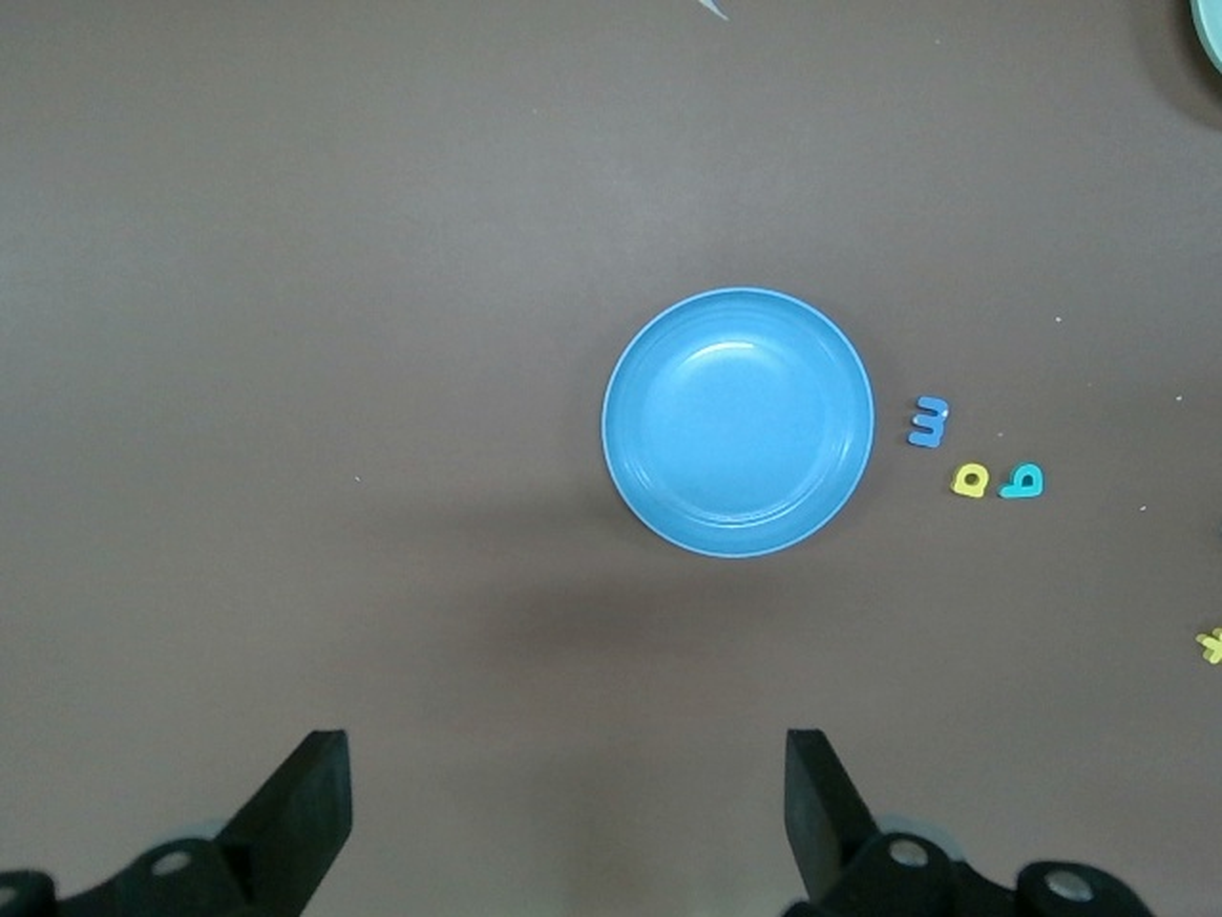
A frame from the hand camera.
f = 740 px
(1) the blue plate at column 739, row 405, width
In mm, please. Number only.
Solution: 194
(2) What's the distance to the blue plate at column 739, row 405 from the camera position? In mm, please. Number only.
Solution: 552
